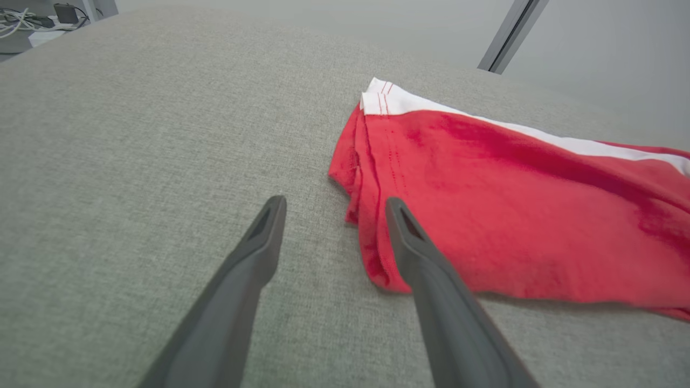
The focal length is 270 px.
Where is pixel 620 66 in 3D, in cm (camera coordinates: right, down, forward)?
(65.1, -28.4, 58.5)

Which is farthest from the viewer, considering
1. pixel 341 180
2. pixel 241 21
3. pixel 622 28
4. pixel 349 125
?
pixel 622 28

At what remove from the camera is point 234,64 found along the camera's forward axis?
231 millimetres

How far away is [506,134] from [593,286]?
0.328ft

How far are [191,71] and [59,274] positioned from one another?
170 mm

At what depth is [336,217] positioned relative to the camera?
0.470 feet

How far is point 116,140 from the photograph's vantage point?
5.98 inches

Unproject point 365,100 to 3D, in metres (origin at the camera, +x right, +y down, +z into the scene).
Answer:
(0.016, -0.064, 0.197)

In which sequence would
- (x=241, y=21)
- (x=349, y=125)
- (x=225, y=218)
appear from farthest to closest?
(x=241, y=21)
(x=349, y=125)
(x=225, y=218)

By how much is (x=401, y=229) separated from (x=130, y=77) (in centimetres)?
23.3

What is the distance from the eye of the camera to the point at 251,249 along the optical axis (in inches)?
3.02

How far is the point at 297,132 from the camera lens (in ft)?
0.60

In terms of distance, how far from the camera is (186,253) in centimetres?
11.9

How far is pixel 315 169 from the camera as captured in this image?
0.534 ft

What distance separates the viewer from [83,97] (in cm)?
17.3

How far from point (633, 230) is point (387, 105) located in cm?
17.6

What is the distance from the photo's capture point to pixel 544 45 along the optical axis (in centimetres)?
59.0

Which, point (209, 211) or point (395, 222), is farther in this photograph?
point (209, 211)

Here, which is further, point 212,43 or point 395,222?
point 212,43

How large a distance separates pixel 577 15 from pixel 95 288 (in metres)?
0.85

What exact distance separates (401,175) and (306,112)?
0.09 m

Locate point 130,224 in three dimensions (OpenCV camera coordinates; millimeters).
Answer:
(-101, 18, 123)

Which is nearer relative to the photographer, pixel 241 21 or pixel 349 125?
pixel 349 125
